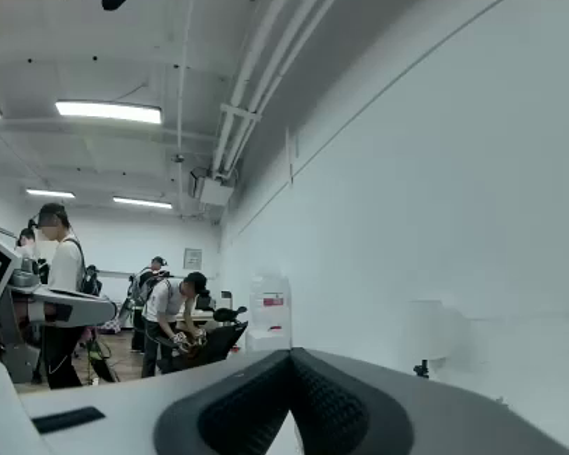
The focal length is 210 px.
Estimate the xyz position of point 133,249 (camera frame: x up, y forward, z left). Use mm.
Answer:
(-556, 5144, 4151)

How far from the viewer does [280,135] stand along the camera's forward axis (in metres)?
2.499

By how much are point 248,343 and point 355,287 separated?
1088 millimetres

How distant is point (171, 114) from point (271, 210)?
2360mm

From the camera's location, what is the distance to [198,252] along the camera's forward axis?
19.084ft

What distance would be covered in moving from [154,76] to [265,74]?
189.1cm

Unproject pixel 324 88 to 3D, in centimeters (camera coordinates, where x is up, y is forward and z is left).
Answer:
(120.1, 165.5, -33.5)

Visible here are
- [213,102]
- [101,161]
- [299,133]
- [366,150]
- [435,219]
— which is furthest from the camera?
[101,161]

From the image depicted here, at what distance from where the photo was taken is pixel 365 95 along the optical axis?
3.805 ft

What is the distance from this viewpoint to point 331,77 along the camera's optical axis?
1.562 m

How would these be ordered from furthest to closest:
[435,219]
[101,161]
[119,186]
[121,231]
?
1. [121,231]
2. [119,186]
3. [101,161]
4. [435,219]

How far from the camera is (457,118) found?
2.069ft

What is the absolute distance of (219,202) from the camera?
172.09 inches

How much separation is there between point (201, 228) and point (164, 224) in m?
1.057

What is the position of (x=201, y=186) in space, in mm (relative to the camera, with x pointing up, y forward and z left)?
(777, 3851, 1566)

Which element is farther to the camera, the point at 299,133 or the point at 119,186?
the point at 119,186

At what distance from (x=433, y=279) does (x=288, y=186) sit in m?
1.586

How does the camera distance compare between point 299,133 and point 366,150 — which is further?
point 299,133

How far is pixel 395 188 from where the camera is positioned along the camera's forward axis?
0.892 m

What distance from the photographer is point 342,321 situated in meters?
1.071

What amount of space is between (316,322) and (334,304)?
0.788ft

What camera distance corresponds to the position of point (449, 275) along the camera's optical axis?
23.88 inches

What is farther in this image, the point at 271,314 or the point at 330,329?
the point at 271,314
